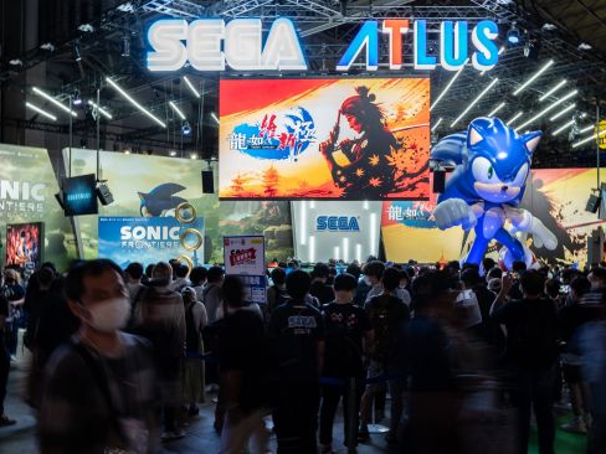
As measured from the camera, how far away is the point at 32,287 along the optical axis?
7.96 m

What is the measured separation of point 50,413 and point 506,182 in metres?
13.9

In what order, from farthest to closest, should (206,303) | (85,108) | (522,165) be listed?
(85,108) > (522,165) > (206,303)

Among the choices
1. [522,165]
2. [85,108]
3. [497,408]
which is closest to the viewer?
[497,408]

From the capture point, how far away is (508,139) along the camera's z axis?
15147 mm

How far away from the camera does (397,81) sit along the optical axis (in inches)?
640

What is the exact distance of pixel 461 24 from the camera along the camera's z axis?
15.7 metres

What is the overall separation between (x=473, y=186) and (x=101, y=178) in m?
11.0

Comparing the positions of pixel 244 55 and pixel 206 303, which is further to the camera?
pixel 244 55

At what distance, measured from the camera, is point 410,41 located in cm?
1761

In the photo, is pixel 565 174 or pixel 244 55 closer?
pixel 244 55

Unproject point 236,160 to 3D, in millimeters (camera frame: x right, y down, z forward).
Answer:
(-1487, -1490, 16449)

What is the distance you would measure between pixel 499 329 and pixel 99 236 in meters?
8.07

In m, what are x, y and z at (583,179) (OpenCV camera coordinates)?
(8.86, -1.51, 22.84)

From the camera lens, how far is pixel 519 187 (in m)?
15.4

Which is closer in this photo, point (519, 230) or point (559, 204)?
point (519, 230)

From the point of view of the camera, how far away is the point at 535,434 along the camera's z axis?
271 inches

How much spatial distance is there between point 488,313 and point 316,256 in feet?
48.7

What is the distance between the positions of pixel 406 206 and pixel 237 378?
19746mm

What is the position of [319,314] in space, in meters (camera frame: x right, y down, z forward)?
(0.11, 0.60, 4.99)

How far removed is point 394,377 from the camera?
5.96 meters

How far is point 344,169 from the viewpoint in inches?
641

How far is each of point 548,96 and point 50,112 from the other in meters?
17.5
